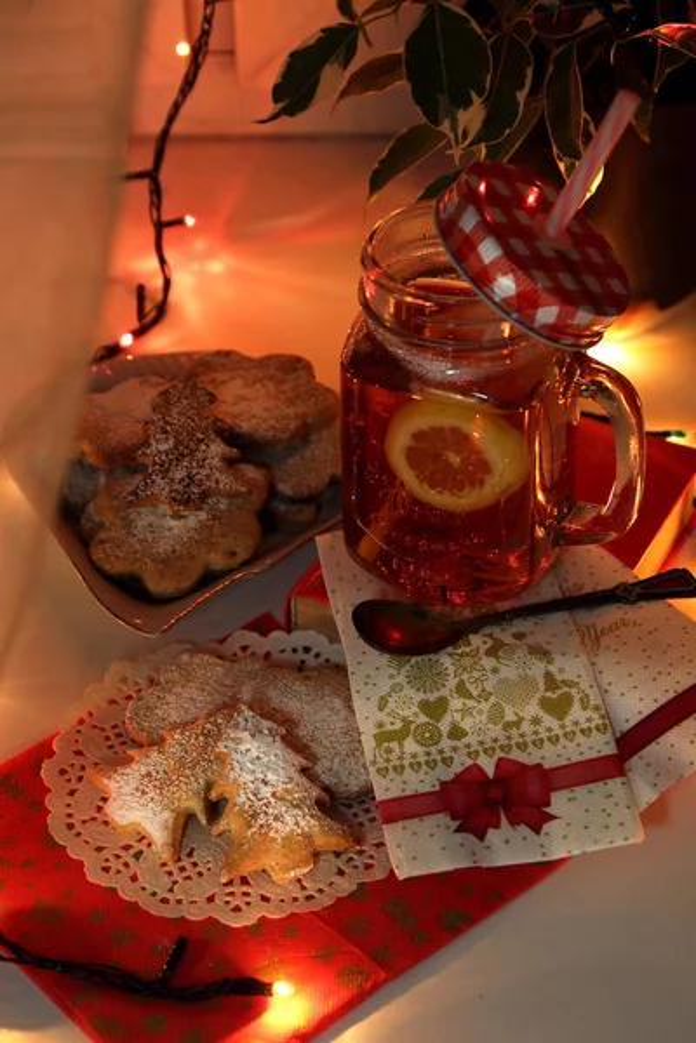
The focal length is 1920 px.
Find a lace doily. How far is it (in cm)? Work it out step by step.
Position in the image: (199, 843)
Endpoints: (56, 746), (380, 878)
Apparent size = sqrt((380 - 56)^2 + (878 - 746)^2) = 350 px
Actual size ≈ 12.7 cm
Distance = focal length * actual size / apparent size = 1920 * 12.7 / 350 = 69.7 cm
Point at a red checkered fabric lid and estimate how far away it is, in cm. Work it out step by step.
Position in the image: (529, 258)
Endpoints: (451, 185), (608, 325)
Apparent size = sqrt((608 - 451)^2 + (325 - 185)^2) = 210 px
Actual size ≈ 7.1 cm
Distance = focal length * actual size / apparent size = 1920 * 7.1 / 210 = 64.9 cm
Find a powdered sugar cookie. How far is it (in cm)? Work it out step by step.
Position in the image: (268, 697)
Endpoints: (155, 682), (359, 736)
Apparent size = sqrt((359 - 155)^2 + (736 - 682)^2) = 211 px
Actual size ≈ 8.1 cm
Distance = focal length * actual size / apparent size = 1920 * 8.1 / 211 = 73.7 cm
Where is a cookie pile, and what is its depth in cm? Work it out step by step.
Position in the image: (240, 762)
Endpoints: (98, 765), (366, 769)
Apparent size = sqrt((366 - 98)^2 + (769 - 765)^2) = 268 px
Actual size ≈ 9.8 cm
Distance = focal length * actual size / apparent size = 1920 * 9.8 / 268 = 70.2 cm
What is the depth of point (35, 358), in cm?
61.8
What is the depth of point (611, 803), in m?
0.71
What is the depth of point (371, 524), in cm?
78.0
